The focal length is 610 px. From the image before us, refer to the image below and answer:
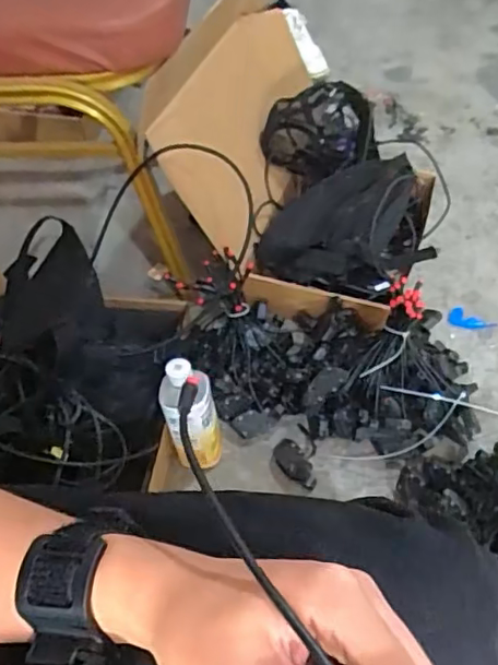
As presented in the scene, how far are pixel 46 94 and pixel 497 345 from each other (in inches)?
29.69

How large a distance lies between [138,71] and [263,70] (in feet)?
1.182

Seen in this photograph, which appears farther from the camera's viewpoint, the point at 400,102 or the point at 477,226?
the point at 400,102

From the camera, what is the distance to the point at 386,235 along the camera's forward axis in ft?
3.563

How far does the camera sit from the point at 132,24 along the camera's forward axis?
0.734 meters

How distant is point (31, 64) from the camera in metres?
0.745

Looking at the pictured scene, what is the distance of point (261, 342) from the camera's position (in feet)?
3.133

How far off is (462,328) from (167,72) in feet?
1.964

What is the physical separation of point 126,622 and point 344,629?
0.310 ft

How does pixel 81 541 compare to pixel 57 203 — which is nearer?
pixel 81 541

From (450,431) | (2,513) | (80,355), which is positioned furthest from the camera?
(450,431)

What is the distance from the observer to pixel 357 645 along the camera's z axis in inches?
7.33

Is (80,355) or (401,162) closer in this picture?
(80,355)

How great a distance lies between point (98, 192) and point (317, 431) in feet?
2.360

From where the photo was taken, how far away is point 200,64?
3.072 feet

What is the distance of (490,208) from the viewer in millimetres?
1208

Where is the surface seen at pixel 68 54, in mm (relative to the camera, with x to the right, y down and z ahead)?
(-200, -311, 732)

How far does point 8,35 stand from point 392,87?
98.2 cm

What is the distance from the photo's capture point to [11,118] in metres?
1.290

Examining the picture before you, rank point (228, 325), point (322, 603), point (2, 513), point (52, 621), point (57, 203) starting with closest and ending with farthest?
point (322, 603) → point (52, 621) → point (2, 513) → point (228, 325) → point (57, 203)

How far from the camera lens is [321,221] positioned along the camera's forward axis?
1050 millimetres

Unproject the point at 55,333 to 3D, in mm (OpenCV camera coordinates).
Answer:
(-223, 3, 737)

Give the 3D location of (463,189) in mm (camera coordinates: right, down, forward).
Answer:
(437, -289, 1227)
